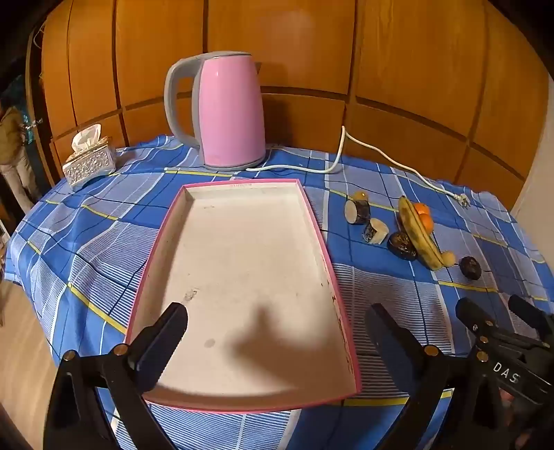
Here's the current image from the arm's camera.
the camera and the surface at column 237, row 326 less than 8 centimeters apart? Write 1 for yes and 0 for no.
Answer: 0
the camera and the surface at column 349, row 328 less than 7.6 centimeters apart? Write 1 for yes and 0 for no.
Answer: 0
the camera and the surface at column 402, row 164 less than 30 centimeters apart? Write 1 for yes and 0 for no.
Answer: 0
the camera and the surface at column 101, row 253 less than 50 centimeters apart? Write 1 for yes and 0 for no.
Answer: 1
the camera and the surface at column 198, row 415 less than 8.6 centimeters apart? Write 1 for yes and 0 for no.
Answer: 0
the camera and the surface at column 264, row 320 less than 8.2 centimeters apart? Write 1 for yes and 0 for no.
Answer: 0
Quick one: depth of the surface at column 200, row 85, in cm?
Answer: 28.3
